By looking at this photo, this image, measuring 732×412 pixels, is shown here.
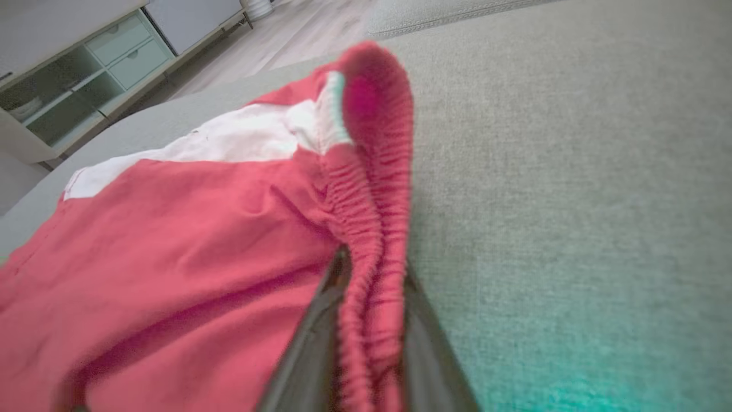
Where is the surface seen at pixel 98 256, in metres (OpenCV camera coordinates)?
(-0.133, 0.014, 0.135)

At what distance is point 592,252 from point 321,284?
3.17 inches

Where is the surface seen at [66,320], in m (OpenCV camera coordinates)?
(-0.117, 0.036, 0.104)

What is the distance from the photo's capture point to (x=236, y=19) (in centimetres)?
231.0

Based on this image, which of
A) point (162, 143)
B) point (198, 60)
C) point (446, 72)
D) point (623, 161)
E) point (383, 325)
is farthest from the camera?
point (198, 60)

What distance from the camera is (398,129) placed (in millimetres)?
93

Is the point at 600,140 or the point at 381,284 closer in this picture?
the point at 381,284

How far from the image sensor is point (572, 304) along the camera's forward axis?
0.250 ft

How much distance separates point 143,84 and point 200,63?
685 mm

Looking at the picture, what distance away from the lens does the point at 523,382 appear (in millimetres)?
70

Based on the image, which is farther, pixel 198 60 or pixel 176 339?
pixel 198 60

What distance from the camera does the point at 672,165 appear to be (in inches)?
3.52

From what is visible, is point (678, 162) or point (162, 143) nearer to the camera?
point (678, 162)

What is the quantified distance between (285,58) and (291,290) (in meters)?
1.869

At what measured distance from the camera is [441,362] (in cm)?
5.9

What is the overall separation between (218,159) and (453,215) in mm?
118

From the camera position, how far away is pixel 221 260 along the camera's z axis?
10.1cm

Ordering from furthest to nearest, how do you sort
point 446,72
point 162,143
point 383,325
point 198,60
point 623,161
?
point 198,60 > point 162,143 > point 446,72 > point 623,161 > point 383,325

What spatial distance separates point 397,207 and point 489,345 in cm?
4.8

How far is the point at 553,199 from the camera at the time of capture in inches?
3.75

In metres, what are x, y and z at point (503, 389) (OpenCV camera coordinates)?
(0.035, 0.041, 0.071)

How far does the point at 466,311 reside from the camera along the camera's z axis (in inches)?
3.30

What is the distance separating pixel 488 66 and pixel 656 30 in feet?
0.287
